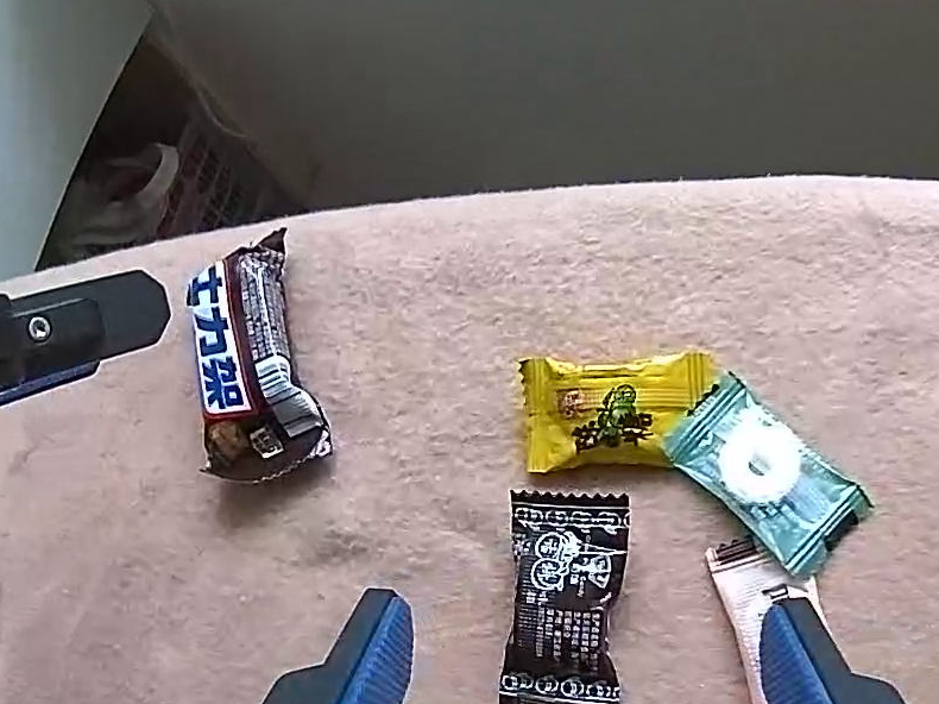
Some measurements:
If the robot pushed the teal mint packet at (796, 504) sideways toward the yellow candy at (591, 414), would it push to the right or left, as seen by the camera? left
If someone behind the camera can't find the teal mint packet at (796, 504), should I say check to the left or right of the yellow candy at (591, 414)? right
